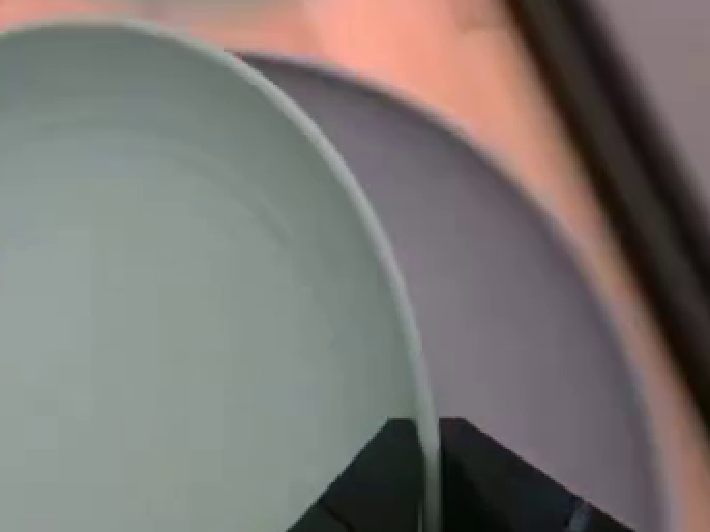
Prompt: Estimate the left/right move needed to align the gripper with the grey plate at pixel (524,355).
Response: Right by 3.3 centimetres

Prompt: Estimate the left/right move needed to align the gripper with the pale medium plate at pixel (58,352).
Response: Left by 7.0 centimetres

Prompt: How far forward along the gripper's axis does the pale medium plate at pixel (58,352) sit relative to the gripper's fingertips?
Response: 2.8 centimetres

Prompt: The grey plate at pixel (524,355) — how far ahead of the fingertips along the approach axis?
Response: 6.5 centimetres

